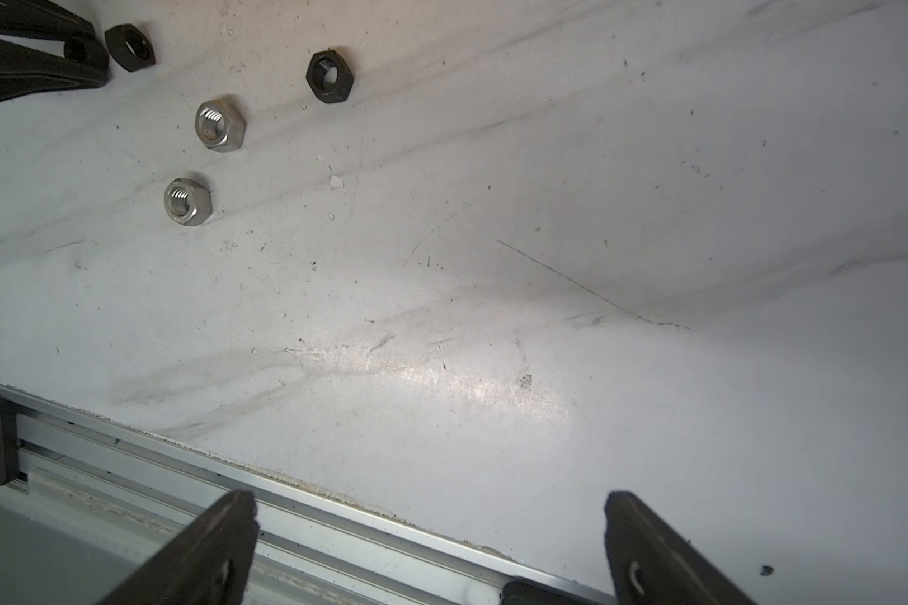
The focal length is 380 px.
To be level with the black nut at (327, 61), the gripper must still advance 164 mm.
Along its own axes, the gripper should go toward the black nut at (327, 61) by 56 mm left and 104 mm up.
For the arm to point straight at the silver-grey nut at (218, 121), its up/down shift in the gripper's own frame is 76 mm up.
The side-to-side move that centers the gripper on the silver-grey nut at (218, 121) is 128 mm left.
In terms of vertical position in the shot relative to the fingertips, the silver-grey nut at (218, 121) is further up.
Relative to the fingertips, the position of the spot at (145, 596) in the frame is lower.
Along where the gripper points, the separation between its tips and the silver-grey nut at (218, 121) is 180 mm.
